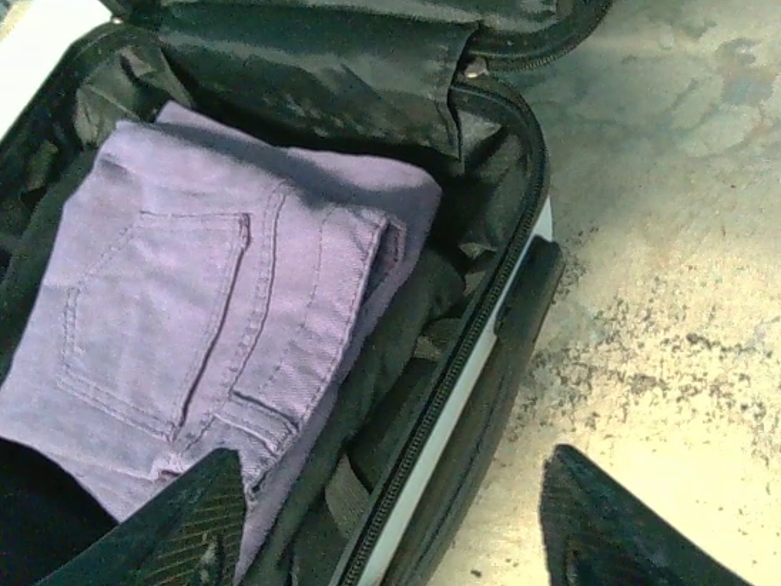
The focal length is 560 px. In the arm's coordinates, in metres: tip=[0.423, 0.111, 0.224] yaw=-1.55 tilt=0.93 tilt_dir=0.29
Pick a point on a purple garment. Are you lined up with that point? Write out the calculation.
Purple garment: at (227, 267)
Spot straight below the gripper: (538, 502)
Offset right in the picture ≈ -0.146 m
Offset up in the picture ≈ 0.121 m
Picture right, in the arm's axes = (cos(yaw), sin(yaw)) = (cos(-1.55), sin(-1.55)) = (0.021, -1.000)
Picture up, in the arm's axes = (-sin(yaw), cos(yaw)) = (1.000, 0.021)
Move = offset right × picture right + offset up × picture up = -0.146 × (0.021, -1.000) + 0.121 × (1.000, 0.021) = (0.118, 0.149) m
New position = tip + move = (0.423, 0.111) + (0.118, 0.149) = (0.541, 0.260) m
Distance to move = √(0.118² + 0.149²) = 0.190 m
Lined up (within 0.02 m)? 0.190 ≥ 0.02, so no
